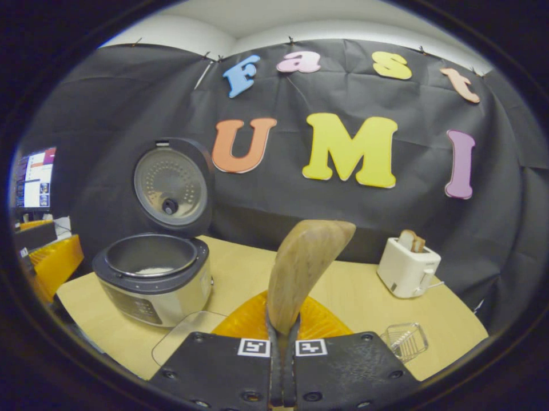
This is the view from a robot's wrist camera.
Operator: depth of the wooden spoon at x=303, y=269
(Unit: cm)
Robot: That's 8.4cm.
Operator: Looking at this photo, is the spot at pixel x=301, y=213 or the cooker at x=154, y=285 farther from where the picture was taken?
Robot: My answer is the spot at pixel x=301, y=213.
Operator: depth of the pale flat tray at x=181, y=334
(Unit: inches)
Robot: Approximately 9.5in.
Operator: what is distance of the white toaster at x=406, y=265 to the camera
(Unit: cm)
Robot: Roughly 40.7cm from the viewpoint.
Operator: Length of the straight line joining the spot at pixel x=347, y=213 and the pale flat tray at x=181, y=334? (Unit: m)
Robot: Roughly 0.667m.
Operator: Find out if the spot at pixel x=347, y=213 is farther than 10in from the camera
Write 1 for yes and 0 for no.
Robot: 1
